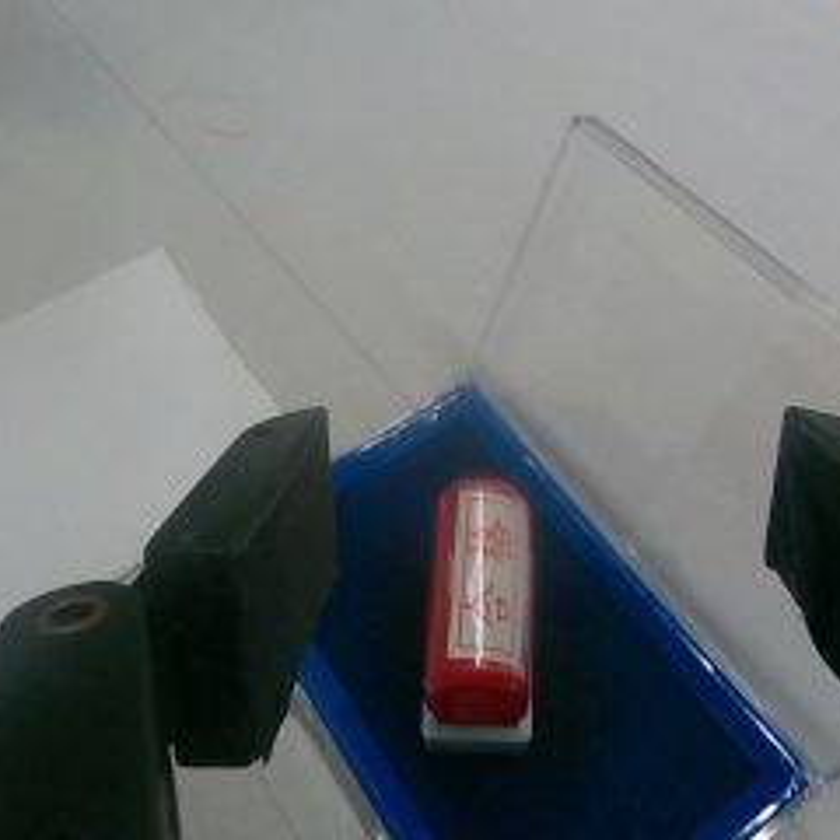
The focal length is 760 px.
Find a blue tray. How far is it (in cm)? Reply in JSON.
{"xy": [659, 761], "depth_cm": 17.0}
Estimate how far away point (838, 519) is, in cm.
8.7
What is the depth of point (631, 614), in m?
0.186
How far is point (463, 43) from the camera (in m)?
0.345
